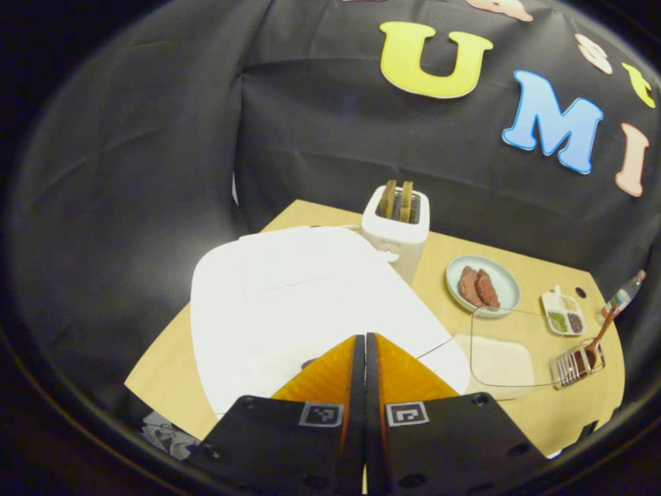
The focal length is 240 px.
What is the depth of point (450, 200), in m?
0.723
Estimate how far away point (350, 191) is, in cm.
79.2
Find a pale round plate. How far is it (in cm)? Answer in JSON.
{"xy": [504, 282], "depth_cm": 55.8}
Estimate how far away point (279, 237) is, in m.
0.283
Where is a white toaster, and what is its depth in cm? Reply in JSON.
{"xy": [398, 237], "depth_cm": 43.7}
